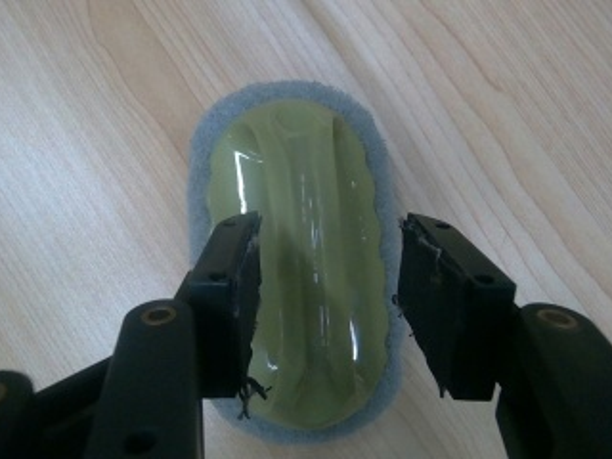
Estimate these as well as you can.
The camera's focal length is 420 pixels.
Operator: Can you tell how far the green scrubber at pixel <297, 274> is from the camera?
A: 5 in B: 11 in C: 4 in D: 8 in
Robot: A
Operator: Depth to the point at <228, 255>, please.
A: 3 in B: 5 in
Robot: A
Operator: Depth of the point at <440, 261> from the viewer?
A: 3 in B: 2 in
Robot: A
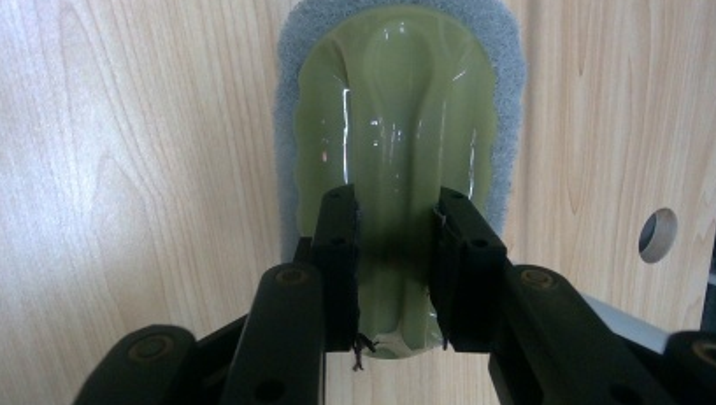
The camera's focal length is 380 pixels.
Operator: Can you tell how far the scrubber at pixel <395, 123> is from the camera?
A: 4 in B: 6 in C: 2 in
Robot: A
Operator: Depth to the point at <232, 183>, please.
A: 4 in B: 12 in C: 7 in
Robot: C
Operator: Depth of the point at <601, 72> from the viewer?
A: 18 in B: 10 in C: 6 in
Robot: B
